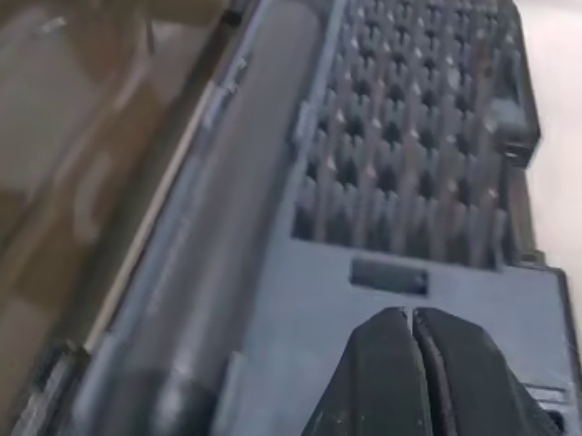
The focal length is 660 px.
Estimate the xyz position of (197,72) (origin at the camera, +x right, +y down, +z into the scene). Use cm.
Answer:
(-2.5, -4.0, 18.7)

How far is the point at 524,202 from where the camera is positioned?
0.461 feet

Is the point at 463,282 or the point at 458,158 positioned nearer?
the point at 463,282

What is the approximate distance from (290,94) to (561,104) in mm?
94

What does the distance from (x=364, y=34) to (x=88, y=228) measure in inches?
3.44

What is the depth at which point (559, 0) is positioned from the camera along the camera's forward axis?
0.25 metres

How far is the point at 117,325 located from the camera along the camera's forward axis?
98 mm

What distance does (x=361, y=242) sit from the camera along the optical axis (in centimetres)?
12.1

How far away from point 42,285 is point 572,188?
0.13 m

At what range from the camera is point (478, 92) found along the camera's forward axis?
6.38 inches

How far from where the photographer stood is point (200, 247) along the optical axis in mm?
110

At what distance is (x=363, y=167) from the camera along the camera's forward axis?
0.445 feet

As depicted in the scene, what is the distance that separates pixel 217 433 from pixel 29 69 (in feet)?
0.43

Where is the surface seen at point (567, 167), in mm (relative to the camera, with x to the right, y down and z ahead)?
(74, -14, 173)

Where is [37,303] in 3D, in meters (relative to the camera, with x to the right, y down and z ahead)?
(-0.047, 0.016, 0.125)

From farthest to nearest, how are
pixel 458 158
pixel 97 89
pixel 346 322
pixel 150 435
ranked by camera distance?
1. pixel 97 89
2. pixel 458 158
3. pixel 346 322
4. pixel 150 435

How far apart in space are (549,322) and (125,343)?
0.07m

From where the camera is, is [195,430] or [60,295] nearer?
[195,430]

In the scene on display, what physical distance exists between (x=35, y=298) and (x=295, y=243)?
5.0cm

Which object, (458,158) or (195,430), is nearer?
(195,430)

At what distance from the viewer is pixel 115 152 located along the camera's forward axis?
15.9 cm

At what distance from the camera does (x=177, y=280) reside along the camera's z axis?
0.10 meters

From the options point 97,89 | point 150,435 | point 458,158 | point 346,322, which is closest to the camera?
point 150,435
